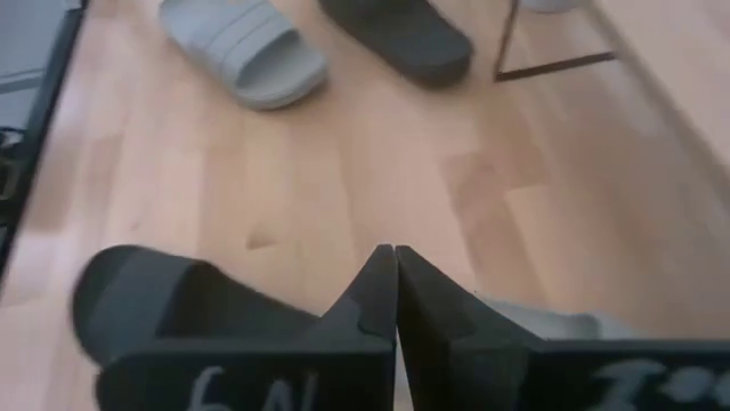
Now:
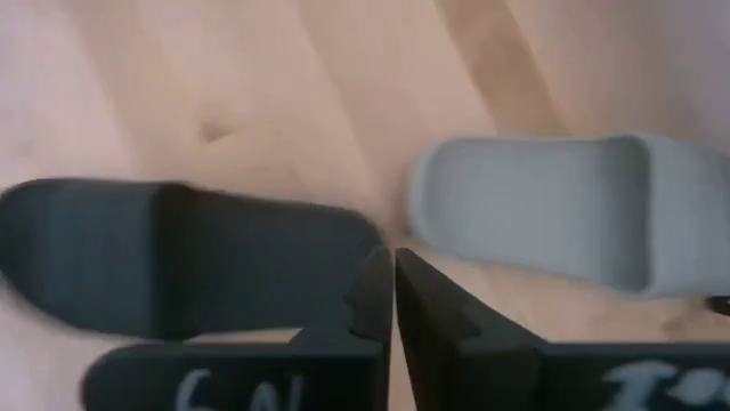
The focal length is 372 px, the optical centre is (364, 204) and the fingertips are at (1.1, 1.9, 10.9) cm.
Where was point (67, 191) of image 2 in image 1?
[138, 254]
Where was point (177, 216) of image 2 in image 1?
[198, 289]
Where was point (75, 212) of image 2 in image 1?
[137, 267]
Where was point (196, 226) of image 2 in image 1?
[208, 299]
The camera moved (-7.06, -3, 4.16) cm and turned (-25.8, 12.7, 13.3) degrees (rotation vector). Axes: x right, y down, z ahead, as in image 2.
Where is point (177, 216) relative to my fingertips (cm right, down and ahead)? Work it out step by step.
Match in image 1: (198, 289)
Lens distortion: small
With the camera's turn undone = (198, 289) rotated by (25.8, -12.7, -13.3) degrees = (100, 170)
Disparity in x = 100 - 177 = -77 px
Pixels from centre = 100 - 364 = -264 px
Depth = (focal length × move right - pixels from centre × move ahead) / disparity = (372 × (-7.06) - (-264) × 4.16) / (-77) = (-2626.32 - (-1098.24)) / (-77) = -1528.08 / (-77) = 19.8 cm
Right of the camera = (x - centre x) × depth / focal length = (177 - 364) × 19.8 / 372 = -10.0 cm
Down from the camera = (y - centre y) × depth / focal length = (216 - 204) × 19.8 / 372 = 0.6 cm
Offset = (right, down, depth) - fingertips = (-10.0, 0.6, 19.8) - (1.1, 1.9, 10.9) = (-11.1, -1.3, 8.9) cm
Between the fingers? no
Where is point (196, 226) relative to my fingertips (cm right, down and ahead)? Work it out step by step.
Match in image 1: (208, 299)
Lens distortion: small
With the camera's turn undone = (208, 299) rotated by (25.8, -12.7, -13.3) degrees = (117, 177)
Disparity in x = 117 - 196 = -79 px
Pixels from centre = 117 - 364 = -247 px
Depth = (focal length × move right - pixels from centre × move ahead) / disparity = (372 × (-7.06) - (-247) × 4.16) / (-79) = (-2626.32 - (-1027.52)) / (-79) = -1598.8 / (-79) = 20.2 cm
Right of the camera = (x - centre x) × depth / focal length = (196 - 364) × 20.2 / 372 = -9.1 cm
Down from the camera = (y - centre y) × depth / focal length = (226 - 204) × 20.2 / 372 = 1.2 cm
Offset = (right, down, depth) - fingertips = (-9.1, 1.2, 20.2) - (1.1, 1.9, 10.9) = (-10.2, -0.7, 9.3) cm
Between the fingers? no
